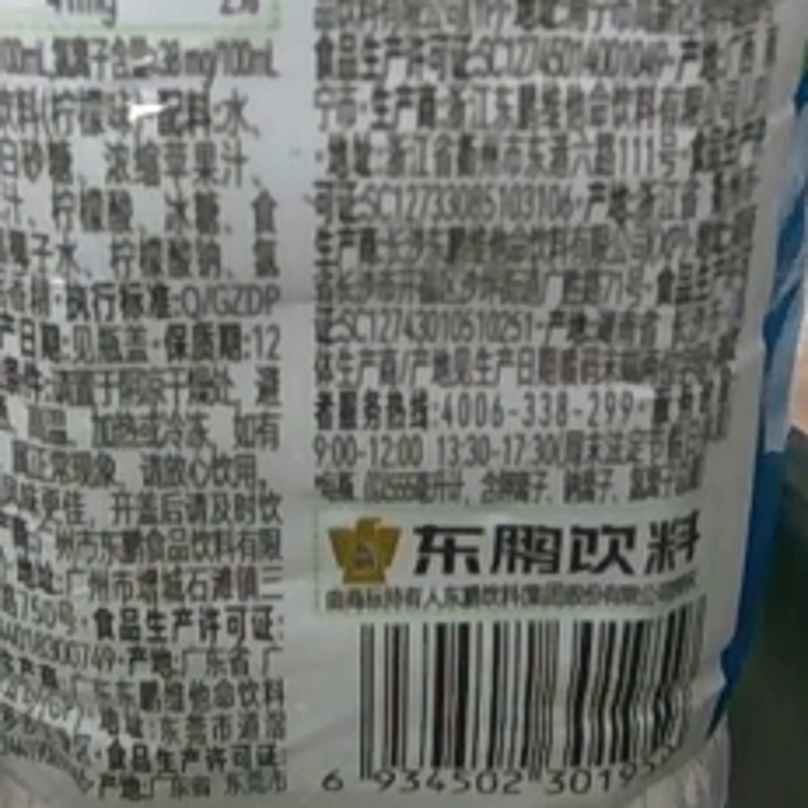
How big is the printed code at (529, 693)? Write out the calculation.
True size ≈ 2.1 cm
Edges: (360, 706), (692, 682)
Size in pixels = sqrt((692 - 360)^2 + (706 - 682)^2) = 333 px
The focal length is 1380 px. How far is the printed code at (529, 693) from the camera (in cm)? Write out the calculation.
Depth = focal length * true size / size in pixels = 1380 * 2.1 / 333 = 8.7 cm
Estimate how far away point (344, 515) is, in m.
0.077
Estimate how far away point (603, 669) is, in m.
0.082
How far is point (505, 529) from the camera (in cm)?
7.7
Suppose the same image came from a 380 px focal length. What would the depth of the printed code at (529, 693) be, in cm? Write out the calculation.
Depth = focal length * true size / size in pixels = 380 * 2.1 / 333 = 2.4 cm
